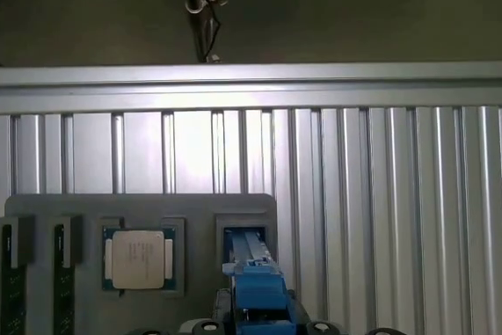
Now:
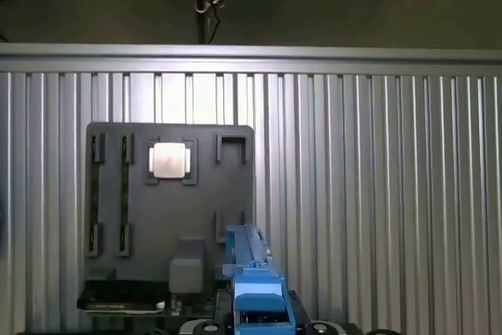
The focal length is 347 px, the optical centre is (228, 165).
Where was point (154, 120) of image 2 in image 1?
[114, 189]
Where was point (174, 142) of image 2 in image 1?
[146, 228]
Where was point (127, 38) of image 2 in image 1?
[119, 45]
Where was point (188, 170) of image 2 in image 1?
[170, 275]
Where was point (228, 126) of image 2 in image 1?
[231, 197]
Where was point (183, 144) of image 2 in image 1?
[161, 233]
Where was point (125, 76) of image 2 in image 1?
[69, 119]
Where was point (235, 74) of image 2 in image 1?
[244, 110]
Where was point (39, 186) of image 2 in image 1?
out of view
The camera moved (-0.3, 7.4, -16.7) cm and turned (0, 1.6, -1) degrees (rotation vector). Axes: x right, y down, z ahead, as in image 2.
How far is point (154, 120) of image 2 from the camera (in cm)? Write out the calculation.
In image 1: (114, 189)
Lens distortion: small
Without the rotation = (114, 189) rotated by (0, -1.6, 1) degrees = (103, 187)
Disparity in y = 187 - 120 = 67 px
Pixels from centre = 187 - 165 = 22 px
Depth = (focal length * move down - pixels from centre * move ahead) / disparity = (347 * 7.4 - 22 * (-16.7)) / 67 = (2567.8 - (-367.4)) / 67 = 2935.2 / 67 = 43.8 cm
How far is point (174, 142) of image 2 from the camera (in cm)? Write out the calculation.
In image 1: (146, 228)
Lens distortion: small
Without the rotation = (146, 228) rotated by (0, -1.6, 1) degrees = (135, 227)
Disparity in y = 227 - 142 = 85 px
Pixels from centre = 227 - 165 = 62 px
Depth = (focal length * move down - pixels from centre * move ahead) / disparity = (347 * 7.4 - 62 * (-16.7)) / 85 = (2567.8 - (-1035.4)) / 85 = 3603.2 / 85 = 42.4 cm
